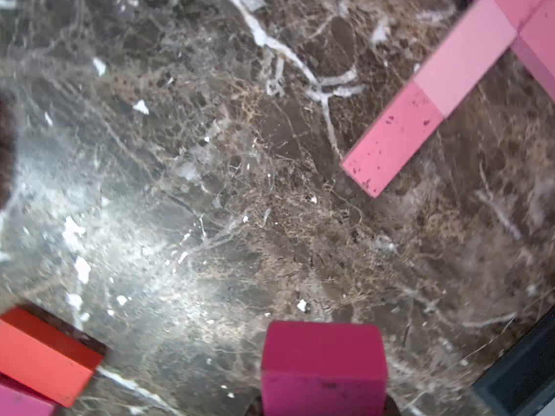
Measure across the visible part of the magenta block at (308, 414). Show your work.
Actual span ≈ 2.8 cm
Opposite edges: (264, 414), (381, 414)
Apparent span = 381 - 264 = 117 px
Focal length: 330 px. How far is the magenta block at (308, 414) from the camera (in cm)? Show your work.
Depth = focal length · actual span / apparent span = 330 · 2.8 / 117 = 7.9 cm
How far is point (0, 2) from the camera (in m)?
0.17
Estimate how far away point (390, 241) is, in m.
0.22
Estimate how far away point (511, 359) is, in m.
0.25
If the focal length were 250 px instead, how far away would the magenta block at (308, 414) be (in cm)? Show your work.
Depth = focal length · actual span / apparent span = 250 · 2.8 / 117 = 6.0 cm
